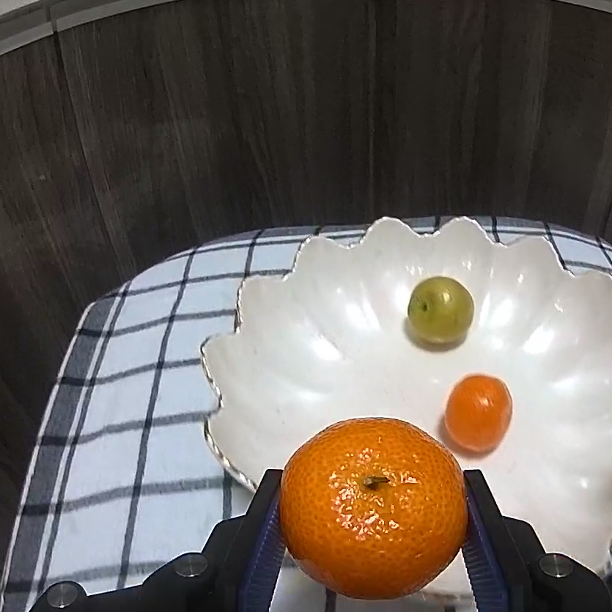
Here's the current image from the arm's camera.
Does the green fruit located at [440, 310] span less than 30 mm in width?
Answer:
no
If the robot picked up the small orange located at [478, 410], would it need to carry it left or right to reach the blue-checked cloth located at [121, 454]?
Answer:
left
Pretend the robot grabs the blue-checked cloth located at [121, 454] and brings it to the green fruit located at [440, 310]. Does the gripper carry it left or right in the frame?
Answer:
right
